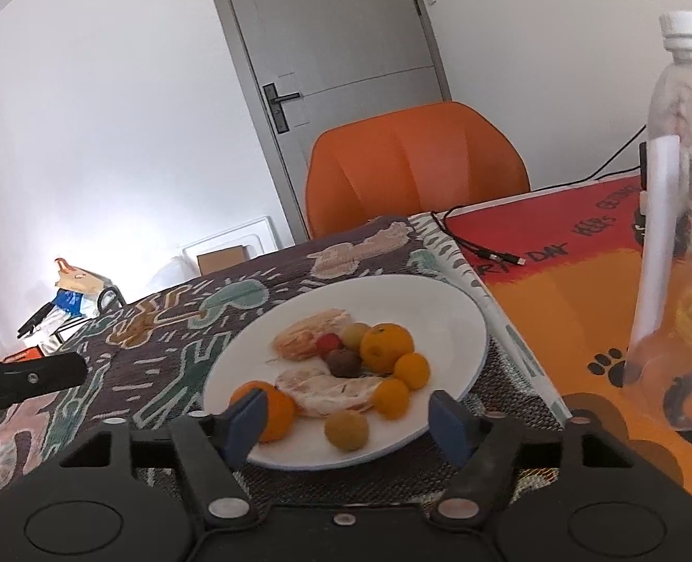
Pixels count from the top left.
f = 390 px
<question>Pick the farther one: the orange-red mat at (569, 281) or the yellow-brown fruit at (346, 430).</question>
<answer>orange-red mat</answer>
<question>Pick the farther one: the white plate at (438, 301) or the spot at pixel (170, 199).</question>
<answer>spot at pixel (170, 199)</answer>
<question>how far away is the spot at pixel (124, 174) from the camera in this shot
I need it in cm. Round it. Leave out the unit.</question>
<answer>163</answer>
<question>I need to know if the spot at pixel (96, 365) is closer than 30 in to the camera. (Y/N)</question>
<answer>Y</answer>
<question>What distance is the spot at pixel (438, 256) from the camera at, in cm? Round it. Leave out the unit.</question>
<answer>43</answer>
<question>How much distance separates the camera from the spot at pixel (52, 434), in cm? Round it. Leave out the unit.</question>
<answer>32</answer>
